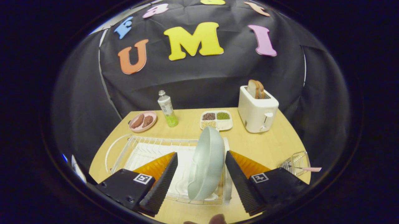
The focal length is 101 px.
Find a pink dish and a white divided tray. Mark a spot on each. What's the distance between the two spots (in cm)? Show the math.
Pink dish: pixel (142, 121), depth ≈ 57.2 cm
White divided tray: pixel (216, 119), depth ≈ 54.5 cm
Gap in the image plane ≈ 46.5 cm
Depth gap = 57.2 − 54.5 = 2.7 cm
Total distance = √(gap in the image plane² + depth gap²) = √(46.5² + 2.7²) = 46.6 cm
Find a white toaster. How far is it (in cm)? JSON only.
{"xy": [257, 110], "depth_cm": 35.0}
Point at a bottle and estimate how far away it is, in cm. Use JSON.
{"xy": [167, 109], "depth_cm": 46.7}
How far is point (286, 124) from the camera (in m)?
0.456
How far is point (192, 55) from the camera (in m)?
0.501
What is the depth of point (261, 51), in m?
0.423
